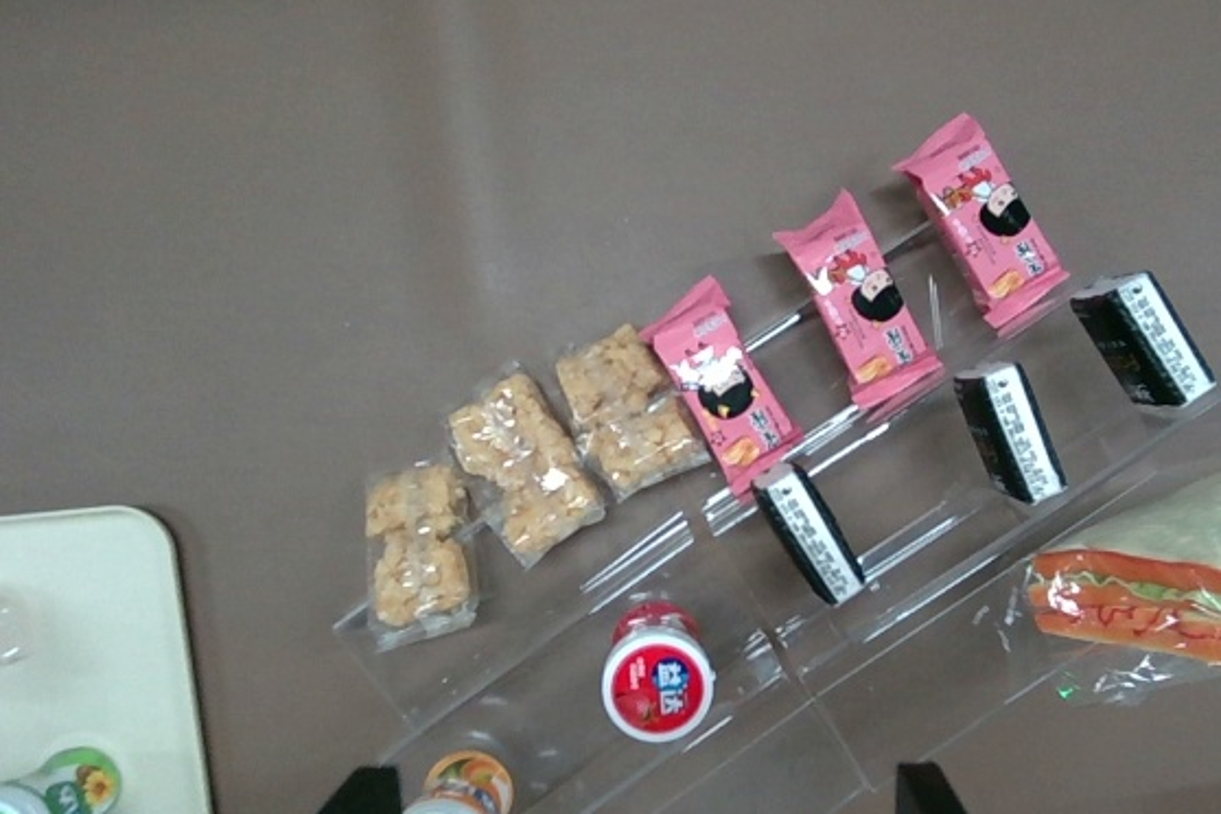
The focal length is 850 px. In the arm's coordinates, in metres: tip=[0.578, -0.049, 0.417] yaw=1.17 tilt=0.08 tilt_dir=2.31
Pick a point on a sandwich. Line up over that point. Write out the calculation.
Sandwich: pixel (1198, 574)
Spot straight below the gripper: (680, 525)
Gap right in the image ≈ 0.219 m
Gap up in the image ≈ -0.002 m
Image right, in the arm's axes = (cos(yaw), sin(yaw)) = (cos(1.17), sin(1.17)) = (0.390, 0.921)
Image up, in the arm's axes = (-sin(yaw), cos(yaw)) = (-0.921, 0.390)
Move = gap right × image right + gap up × image up = 0.219 × (0.390, 0.921) + (-0.002) × (-0.921, 0.390) = (0.087, 0.201) m
Target = tip + move = (0.578, -0.049) + (0.087, 0.201) = (0.665, 0.152) m
Distance to move = √(0.087² + 0.201²) = 0.219 m
Lined up to begin with (within 0.02 m)? 0.219 ≥ 0.02, so no
